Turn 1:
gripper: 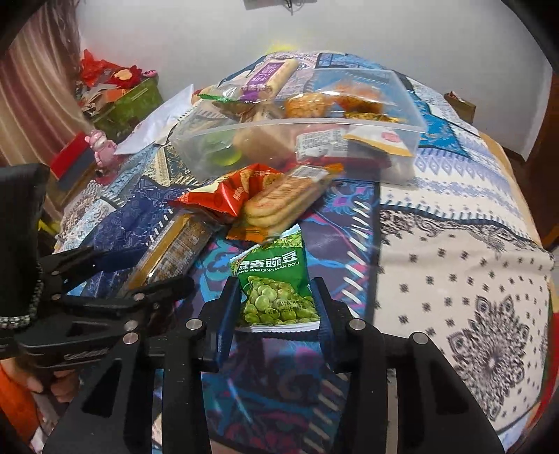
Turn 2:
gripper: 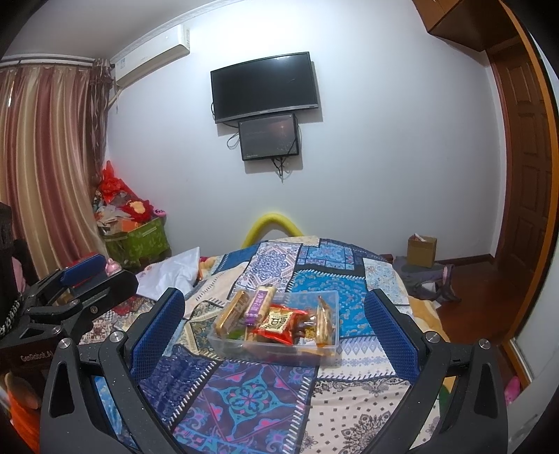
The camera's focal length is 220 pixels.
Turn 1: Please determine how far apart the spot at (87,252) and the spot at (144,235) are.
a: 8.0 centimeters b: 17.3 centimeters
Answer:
a
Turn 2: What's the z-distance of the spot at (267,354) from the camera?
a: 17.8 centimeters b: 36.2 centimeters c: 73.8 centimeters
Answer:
b
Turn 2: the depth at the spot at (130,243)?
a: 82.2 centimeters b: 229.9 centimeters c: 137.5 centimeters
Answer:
c
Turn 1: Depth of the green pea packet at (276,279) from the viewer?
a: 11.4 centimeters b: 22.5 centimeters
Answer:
a
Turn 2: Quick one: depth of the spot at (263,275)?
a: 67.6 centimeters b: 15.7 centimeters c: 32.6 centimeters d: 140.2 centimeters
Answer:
a
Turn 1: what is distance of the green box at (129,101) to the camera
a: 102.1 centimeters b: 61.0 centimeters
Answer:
a
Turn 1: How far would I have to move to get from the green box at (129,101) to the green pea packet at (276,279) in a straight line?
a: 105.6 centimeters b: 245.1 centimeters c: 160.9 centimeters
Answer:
c
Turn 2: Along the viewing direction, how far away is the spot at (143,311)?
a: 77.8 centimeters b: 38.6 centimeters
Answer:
a
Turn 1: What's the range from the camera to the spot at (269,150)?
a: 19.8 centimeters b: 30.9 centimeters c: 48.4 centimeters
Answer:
a
